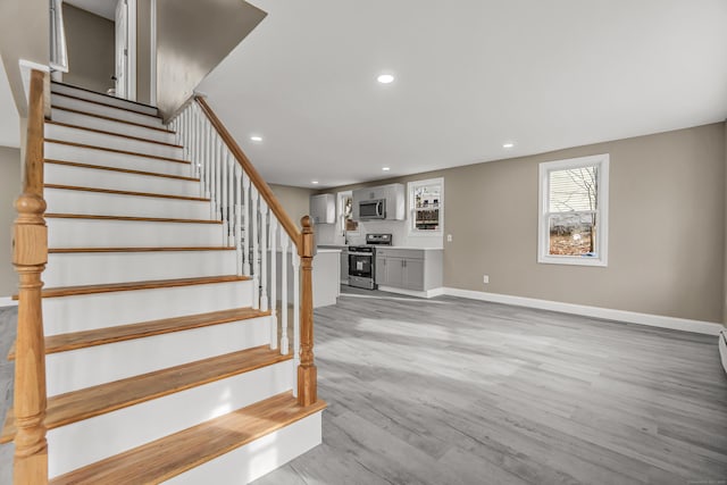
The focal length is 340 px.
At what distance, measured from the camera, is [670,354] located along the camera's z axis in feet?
10.5

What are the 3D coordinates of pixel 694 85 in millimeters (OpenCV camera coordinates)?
(2819, -1334, 2904)

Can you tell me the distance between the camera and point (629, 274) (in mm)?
4352

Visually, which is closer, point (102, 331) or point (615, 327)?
point (102, 331)

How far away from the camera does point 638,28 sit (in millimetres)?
2127

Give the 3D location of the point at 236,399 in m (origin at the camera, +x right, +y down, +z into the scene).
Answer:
(-0.65, 0.80, 1.75)

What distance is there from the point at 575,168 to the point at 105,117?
570cm

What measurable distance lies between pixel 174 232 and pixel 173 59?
212cm

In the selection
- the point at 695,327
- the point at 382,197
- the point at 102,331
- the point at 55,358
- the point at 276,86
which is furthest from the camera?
the point at 382,197

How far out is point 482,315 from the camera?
4.72 metres

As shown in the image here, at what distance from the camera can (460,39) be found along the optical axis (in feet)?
7.44

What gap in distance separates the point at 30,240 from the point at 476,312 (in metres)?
4.74

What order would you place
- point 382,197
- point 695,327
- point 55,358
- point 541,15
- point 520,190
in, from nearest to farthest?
point 55,358, point 541,15, point 695,327, point 520,190, point 382,197

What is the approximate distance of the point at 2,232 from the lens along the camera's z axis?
5.02 meters

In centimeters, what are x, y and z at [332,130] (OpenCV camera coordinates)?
(-38, -138, 418)

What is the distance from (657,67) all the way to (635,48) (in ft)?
1.49

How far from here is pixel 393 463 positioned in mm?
1668

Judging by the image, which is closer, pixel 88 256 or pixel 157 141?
pixel 88 256

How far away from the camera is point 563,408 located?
2.21m

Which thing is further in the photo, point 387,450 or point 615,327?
point 615,327

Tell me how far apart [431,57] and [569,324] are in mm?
3630

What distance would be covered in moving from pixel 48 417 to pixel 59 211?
1.47m

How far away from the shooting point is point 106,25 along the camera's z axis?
5.83 meters
